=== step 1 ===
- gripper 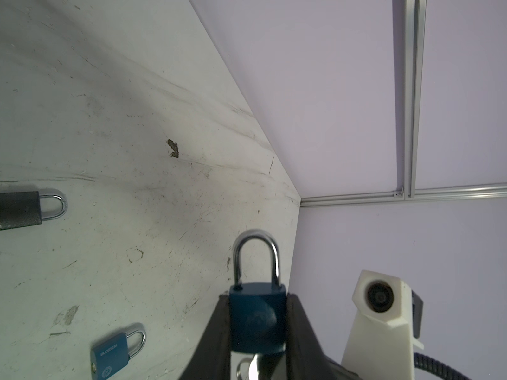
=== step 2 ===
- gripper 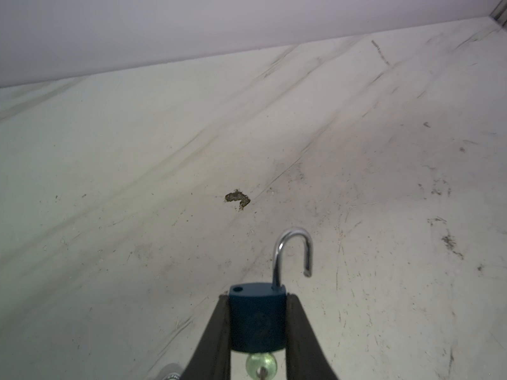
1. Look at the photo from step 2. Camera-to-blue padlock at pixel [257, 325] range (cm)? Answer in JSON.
{"value_cm": 7.6}
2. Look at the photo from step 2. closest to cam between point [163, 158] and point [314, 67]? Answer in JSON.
{"value": "point [163, 158]"}
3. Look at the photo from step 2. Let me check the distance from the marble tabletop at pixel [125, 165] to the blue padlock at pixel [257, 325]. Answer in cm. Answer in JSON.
{"value_cm": 29.4}
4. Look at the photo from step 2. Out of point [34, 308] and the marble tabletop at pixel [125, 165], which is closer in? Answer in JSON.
{"value": "point [34, 308]"}
